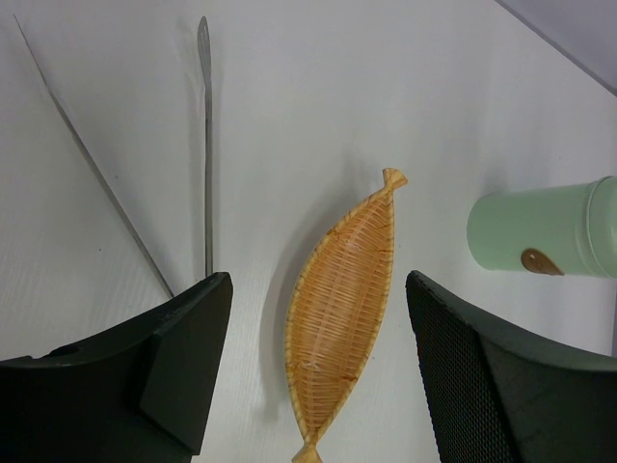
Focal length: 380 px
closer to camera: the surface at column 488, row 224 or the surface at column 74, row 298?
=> The surface at column 74, row 298.
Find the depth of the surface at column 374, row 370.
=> Around 42.6 cm.
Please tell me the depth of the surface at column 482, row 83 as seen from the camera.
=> Around 53.1 cm.
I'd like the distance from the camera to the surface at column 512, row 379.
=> Around 6.8 cm.
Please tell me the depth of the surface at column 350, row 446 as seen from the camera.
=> Around 40.7 cm.
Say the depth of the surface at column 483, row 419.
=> Around 8.0 cm.
